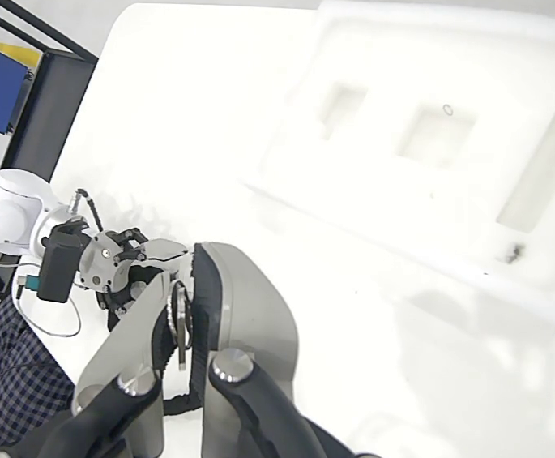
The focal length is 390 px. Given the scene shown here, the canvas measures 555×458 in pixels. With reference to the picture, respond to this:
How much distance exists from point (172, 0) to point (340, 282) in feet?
5.027

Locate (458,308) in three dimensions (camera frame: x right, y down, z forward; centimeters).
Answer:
(15.0, 6.7, 35.0)

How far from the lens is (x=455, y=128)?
35.6cm

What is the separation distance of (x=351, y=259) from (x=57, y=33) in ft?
3.154

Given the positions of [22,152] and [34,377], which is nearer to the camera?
[34,377]

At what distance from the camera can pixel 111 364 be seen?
84mm

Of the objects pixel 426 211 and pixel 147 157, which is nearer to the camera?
pixel 426 211

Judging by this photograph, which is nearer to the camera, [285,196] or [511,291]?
[511,291]

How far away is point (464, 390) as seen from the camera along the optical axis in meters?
0.332

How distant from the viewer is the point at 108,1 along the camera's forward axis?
1.731 metres

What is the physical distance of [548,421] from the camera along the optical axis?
0.995ft

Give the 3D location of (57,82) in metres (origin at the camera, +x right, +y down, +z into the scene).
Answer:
(-0.685, -0.467, 1.134)

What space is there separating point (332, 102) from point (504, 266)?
0.214m

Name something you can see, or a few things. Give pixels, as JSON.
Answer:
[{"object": "small ring", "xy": [182, 327]}]

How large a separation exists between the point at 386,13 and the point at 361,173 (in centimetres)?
14.4

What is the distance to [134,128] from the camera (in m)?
0.590

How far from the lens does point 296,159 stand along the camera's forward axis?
411 millimetres

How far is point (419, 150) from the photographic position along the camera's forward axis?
36.4 centimetres
